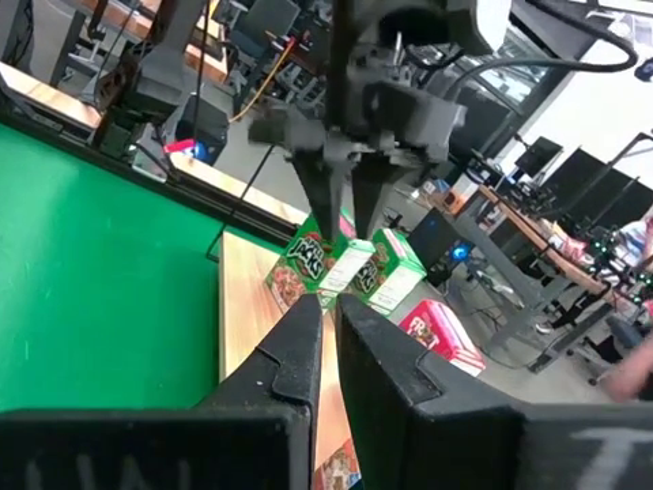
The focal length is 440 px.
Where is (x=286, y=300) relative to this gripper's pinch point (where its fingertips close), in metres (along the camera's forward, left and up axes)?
(0.404, 0.050, -0.046)

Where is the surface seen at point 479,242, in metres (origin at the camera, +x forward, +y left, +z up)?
(3.566, -1.187, 0.017)

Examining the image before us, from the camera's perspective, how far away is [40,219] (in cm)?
44.3

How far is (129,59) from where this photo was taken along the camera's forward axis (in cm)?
52.9

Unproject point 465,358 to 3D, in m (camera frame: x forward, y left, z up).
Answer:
(0.391, -0.119, -0.098)

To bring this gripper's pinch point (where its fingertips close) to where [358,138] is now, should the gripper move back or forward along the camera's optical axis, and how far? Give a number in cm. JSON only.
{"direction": "forward", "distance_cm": 24.2}

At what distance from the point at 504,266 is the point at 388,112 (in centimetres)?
334.6

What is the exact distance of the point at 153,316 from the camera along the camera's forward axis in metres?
0.435

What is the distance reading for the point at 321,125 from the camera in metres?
0.316

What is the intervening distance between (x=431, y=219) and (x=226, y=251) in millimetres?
3380

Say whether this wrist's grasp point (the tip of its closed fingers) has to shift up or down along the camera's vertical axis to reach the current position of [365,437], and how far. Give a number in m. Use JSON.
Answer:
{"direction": "down", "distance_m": 0.017}

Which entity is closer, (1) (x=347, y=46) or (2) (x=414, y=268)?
(1) (x=347, y=46)

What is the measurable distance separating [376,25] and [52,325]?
1.168 feet

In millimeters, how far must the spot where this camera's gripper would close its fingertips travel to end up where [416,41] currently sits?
282

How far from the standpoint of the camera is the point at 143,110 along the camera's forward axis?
56.2 cm

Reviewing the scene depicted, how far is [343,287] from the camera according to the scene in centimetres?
49.2

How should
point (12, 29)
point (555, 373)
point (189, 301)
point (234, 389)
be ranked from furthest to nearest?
1. point (555, 373)
2. point (12, 29)
3. point (189, 301)
4. point (234, 389)

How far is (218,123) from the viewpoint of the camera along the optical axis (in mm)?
2177

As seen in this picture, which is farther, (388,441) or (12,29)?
(12,29)

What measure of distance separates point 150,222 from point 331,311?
259mm

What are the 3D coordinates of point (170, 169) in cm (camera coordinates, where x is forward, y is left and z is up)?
(64.3, 23.1, 11.2)

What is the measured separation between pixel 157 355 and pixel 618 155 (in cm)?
423.4

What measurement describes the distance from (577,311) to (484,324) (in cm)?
72.6

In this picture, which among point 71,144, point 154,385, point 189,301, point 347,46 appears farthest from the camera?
point 71,144

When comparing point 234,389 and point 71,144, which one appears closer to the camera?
point 234,389

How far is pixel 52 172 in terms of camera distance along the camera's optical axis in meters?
0.518

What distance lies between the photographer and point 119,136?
1.894ft
